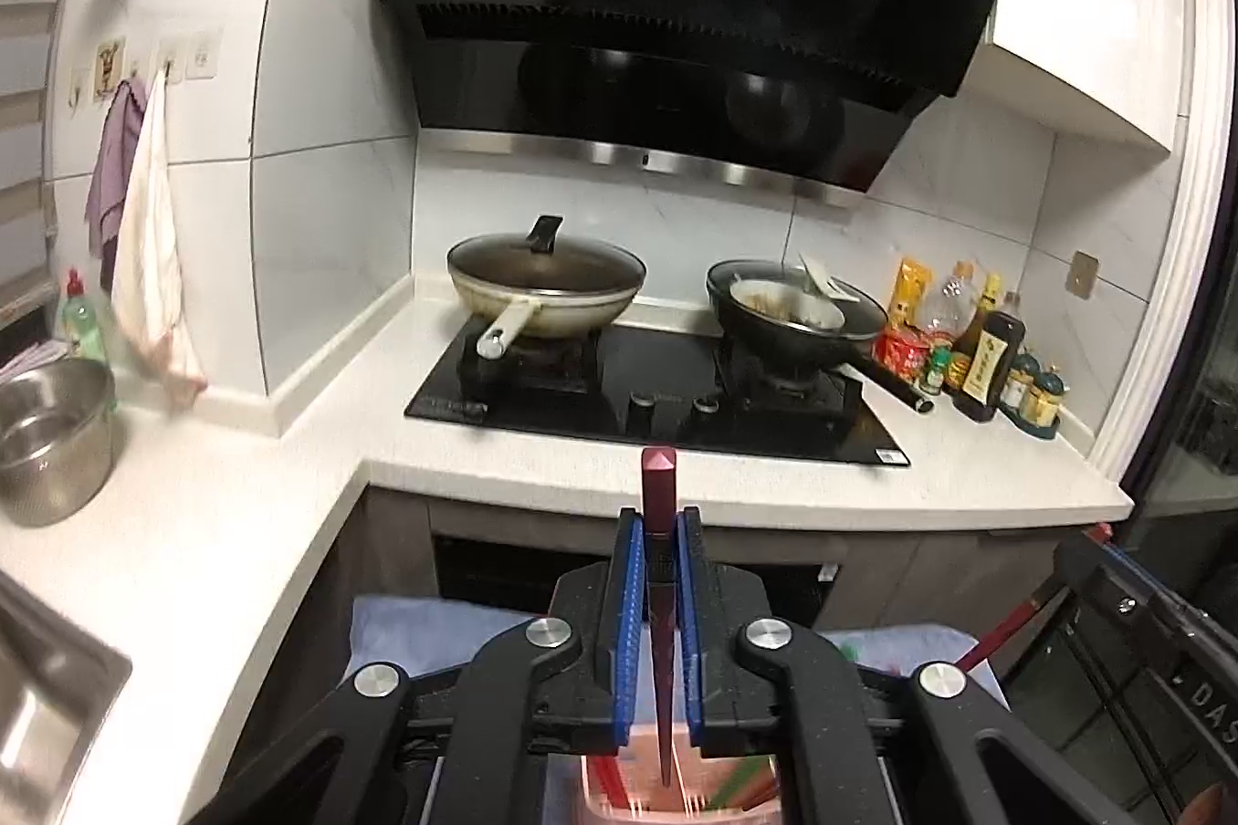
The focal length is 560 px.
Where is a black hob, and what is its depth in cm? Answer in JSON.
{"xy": [786, 412], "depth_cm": 90.4}
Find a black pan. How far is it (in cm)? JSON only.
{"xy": [796, 350], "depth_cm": 84.6}
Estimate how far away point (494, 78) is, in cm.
84.0
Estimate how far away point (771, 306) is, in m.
1.025
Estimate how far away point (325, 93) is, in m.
0.592
